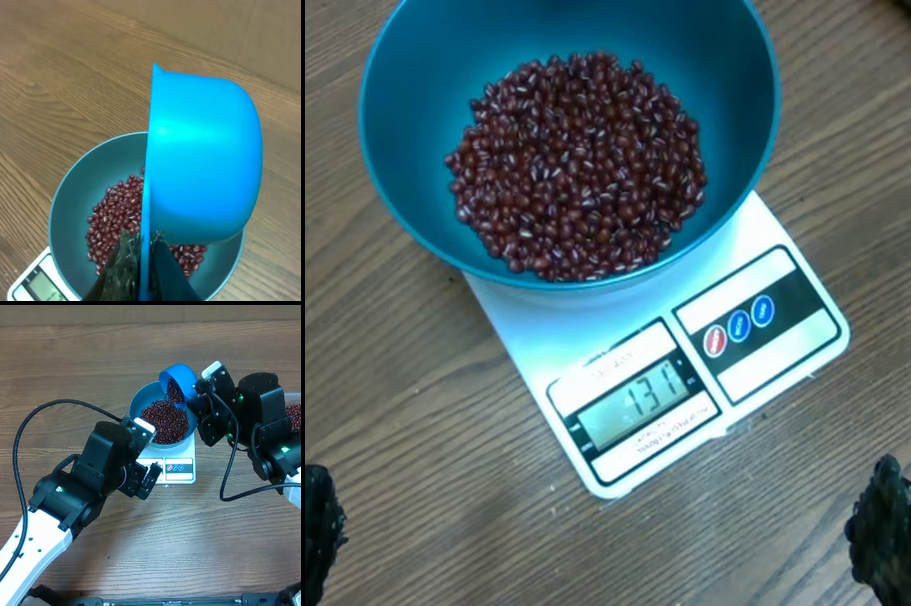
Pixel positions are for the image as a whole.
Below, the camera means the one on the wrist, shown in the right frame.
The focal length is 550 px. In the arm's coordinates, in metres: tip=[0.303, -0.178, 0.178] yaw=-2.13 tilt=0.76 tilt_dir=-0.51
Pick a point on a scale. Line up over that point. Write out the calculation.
Scale: at (741, 364)
Spot straight below the gripper: (619, 481)
Offset right in the picture ≈ 0.059 m
Offset up in the picture ≈ 0.056 m
Picture right, in the arm's axes = (cos(yaw), sin(yaw)) = (cos(-2.13), sin(-2.13)) = (-0.531, -0.848)
Picture up, in the arm's axes = (-sin(yaw), cos(yaw)) = (0.848, -0.531)
Move = offset right × picture right + offset up × picture up = 0.059 × (-0.531, -0.848) + 0.056 × (0.848, -0.531) = (0.016, -0.080) m
Target = tip + move = (0.303, -0.178) + (0.016, -0.080) = (0.319, -0.258) m
Distance to move = √(0.016² + (-0.080)²) = 0.082 m
Lined up already (within 0.02 m)? 0.082 ≥ 0.02, so no
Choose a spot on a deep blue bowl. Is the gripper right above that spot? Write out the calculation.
Deep blue bowl: at (403, 152)
Spot straight below the gripper: (619, 481)
Offset right in the picture ≈ -0.095 m
Offset up in the picture ≈ 0.138 m
Picture right, in the arm's axes = (cos(yaw), sin(yaw)) = (cos(-2.13), sin(-2.13)) = (-0.531, -0.848)
Picture up, in the arm's axes = (-sin(yaw), cos(yaw)) = (0.848, -0.531)
Move = offset right × picture right + offset up × picture up = -0.095 × (-0.531, -0.848) + 0.138 × (0.848, -0.531) = (0.167, 0.007) m
Target = tip + move = (0.303, -0.178) + (0.167, 0.007) = (0.470, -0.171) m
Distance to move = √(0.167² + 0.007²) = 0.167 m
Lined up (within 0.02 m)? 0.167 ≥ 0.02, so no
